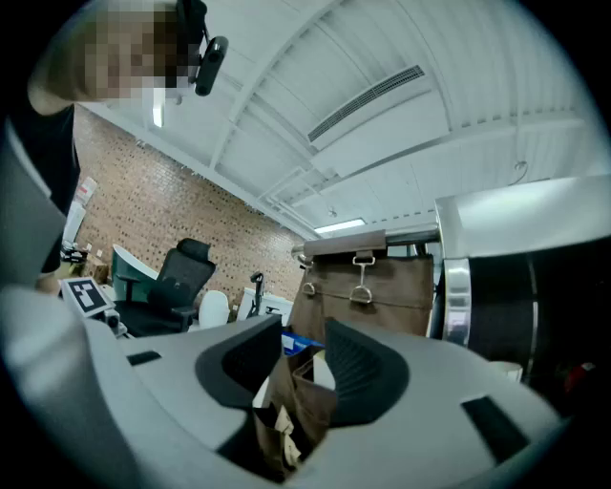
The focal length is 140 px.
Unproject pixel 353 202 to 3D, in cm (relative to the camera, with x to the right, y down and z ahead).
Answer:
(99.2, -83.0, 278.9)

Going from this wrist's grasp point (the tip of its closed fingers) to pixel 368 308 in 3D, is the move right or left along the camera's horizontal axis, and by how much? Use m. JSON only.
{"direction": "right", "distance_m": 0.093}

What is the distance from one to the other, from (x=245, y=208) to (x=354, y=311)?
3.204m

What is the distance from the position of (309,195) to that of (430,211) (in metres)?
2.534

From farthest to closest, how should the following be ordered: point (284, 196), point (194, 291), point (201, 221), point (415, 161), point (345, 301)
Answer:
point (284, 196)
point (201, 221)
point (415, 161)
point (194, 291)
point (345, 301)

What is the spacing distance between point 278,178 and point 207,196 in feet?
4.720

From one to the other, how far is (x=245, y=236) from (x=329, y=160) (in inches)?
85.24

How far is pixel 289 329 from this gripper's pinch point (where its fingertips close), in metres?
0.200

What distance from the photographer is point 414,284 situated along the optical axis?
0.490 feet

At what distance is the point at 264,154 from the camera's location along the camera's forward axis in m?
2.162

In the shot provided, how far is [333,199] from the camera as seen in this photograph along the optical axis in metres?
2.808

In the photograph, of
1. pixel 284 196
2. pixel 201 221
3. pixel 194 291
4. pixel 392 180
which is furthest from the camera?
pixel 284 196

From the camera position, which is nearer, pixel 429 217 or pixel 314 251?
pixel 314 251

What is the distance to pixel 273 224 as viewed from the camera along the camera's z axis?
3.379 metres

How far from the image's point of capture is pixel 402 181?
2.005 metres

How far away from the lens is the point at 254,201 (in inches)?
119.49

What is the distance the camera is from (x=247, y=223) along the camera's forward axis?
2.951 metres

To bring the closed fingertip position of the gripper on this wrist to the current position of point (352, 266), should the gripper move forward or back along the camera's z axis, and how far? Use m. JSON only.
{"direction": "forward", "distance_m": 0.110}

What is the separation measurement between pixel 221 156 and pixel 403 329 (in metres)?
3.251

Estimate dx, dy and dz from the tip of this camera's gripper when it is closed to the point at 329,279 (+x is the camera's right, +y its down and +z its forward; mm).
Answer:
(50, 8, 133)

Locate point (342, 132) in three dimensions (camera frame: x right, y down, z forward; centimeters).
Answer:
(41.5, -123.9, 134.2)

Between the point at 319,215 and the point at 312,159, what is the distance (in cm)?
178.6

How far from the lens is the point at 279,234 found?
3456 mm

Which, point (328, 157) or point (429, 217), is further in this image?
point (429, 217)

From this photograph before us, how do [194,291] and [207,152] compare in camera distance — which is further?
[207,152]

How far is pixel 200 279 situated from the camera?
1.073m

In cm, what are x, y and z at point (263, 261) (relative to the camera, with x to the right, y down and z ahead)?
(-90.2, 38.6, 309.7)
